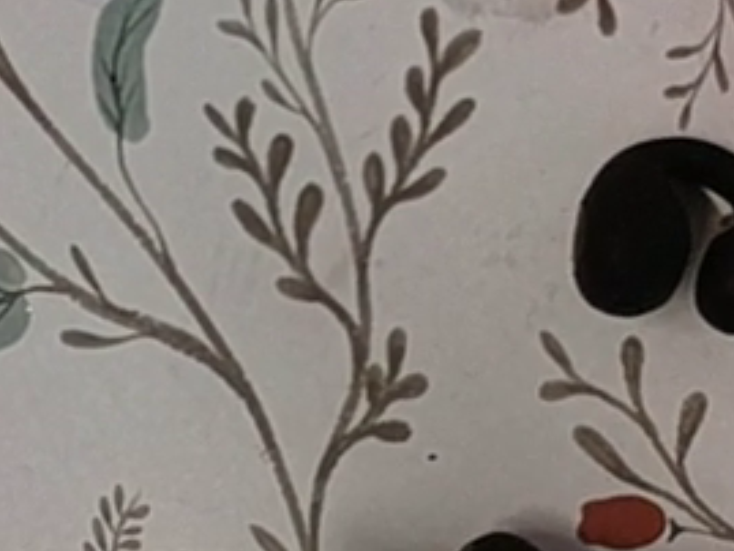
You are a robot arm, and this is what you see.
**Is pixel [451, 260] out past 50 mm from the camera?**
yes

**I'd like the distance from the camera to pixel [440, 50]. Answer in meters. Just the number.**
0.115

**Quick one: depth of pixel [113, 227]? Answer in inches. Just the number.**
4.8

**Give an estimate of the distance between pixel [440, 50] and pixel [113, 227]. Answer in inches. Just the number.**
1.9

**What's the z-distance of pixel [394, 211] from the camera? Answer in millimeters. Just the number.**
115

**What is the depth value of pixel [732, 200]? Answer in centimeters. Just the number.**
10.4

